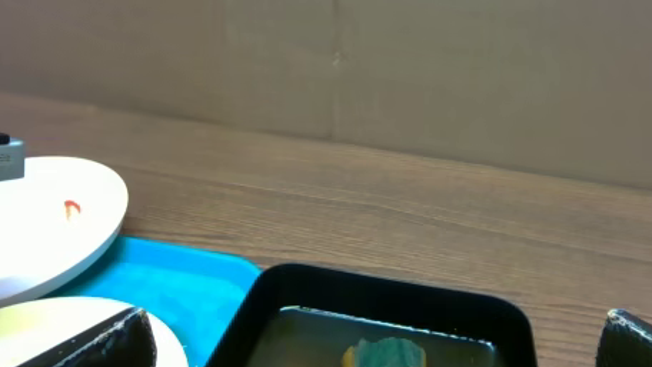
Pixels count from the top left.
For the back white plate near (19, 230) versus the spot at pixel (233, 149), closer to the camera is the back white plate near (19, 230).
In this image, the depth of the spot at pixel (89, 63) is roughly 72.3 centimeters.
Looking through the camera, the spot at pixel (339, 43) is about 58.7 centimeters away.
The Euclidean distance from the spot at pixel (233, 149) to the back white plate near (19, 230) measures 25.4 centimeters.
